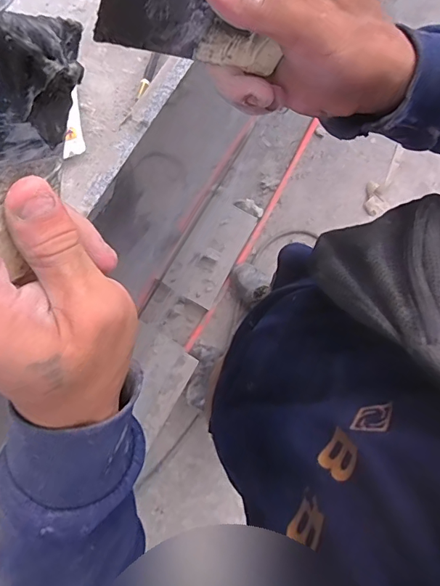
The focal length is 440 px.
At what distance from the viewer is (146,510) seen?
1251mm

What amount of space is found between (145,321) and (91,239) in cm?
118.5

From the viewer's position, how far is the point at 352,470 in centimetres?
25.9

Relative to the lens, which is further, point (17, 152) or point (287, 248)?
point (287, 248)

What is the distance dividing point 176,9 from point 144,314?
1212mm

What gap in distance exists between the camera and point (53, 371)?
167mm

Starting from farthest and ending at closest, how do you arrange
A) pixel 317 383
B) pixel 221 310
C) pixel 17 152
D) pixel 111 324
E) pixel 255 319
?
pixel 221 310 → pixel 255 319 → pixel 317 383 → pixel 111 324 → pixel 17 152

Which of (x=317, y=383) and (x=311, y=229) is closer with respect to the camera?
(x=317, y=383)

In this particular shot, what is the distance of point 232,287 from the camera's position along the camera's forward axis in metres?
1.437

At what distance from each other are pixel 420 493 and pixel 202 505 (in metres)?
1.333

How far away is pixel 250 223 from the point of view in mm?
1446

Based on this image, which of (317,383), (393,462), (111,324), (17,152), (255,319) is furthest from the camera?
(255,319)

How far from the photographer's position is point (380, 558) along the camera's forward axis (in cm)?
22.2

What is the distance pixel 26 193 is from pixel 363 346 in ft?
0.848

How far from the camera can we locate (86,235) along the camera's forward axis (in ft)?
0.632

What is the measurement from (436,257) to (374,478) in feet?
0.491

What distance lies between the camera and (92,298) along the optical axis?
171 millimetres

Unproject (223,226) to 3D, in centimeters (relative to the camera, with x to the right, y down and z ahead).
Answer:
(1.0, -22.5, 143.3)

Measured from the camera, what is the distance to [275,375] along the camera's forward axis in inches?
16.46

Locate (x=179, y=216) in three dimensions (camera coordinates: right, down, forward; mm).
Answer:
(-134, -257, 1404)

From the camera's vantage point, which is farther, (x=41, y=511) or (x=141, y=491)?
(x=141, y=491)

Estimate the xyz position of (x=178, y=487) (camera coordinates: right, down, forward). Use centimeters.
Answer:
(-12.1, 51.9, 137.6)

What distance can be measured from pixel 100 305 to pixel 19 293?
30 mm
